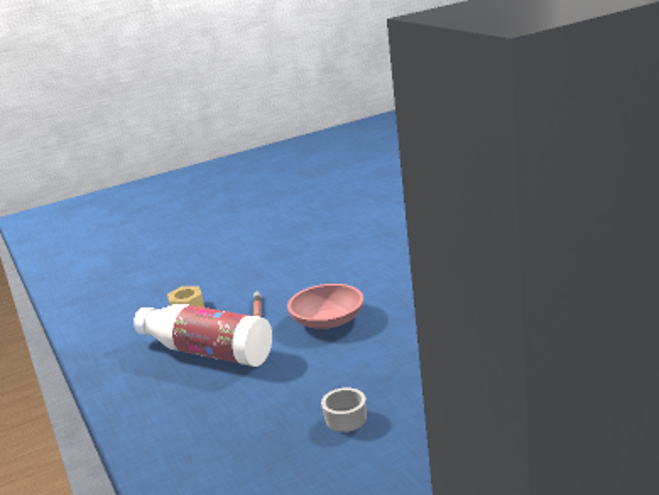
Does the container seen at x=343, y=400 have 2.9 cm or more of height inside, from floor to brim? No.
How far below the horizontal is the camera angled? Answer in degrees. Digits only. 24
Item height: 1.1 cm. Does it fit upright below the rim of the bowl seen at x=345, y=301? Yes.
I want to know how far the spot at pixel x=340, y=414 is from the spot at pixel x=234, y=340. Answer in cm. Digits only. 15.8
